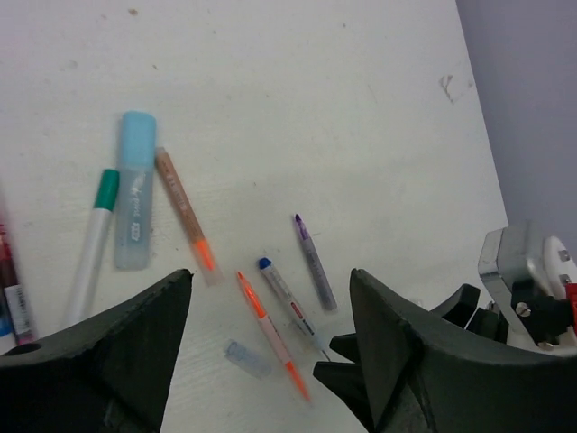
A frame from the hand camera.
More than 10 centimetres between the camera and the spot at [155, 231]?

yep

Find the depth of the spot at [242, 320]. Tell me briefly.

The spot at [242, 320] sits about 30.4 centimetres away.

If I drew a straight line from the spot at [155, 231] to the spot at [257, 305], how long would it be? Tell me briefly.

Just about 10.6 centimetres.

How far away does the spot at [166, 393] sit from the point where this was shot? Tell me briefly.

Roughly 12.0 centimetres from the viewpoint.

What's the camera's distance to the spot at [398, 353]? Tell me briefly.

Roughly 9.0 centimetres from the viewpoint.

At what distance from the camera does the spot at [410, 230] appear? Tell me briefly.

It's 44.3 centimetres away.

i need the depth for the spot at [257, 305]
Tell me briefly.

The depth is 30.7 centimetres.

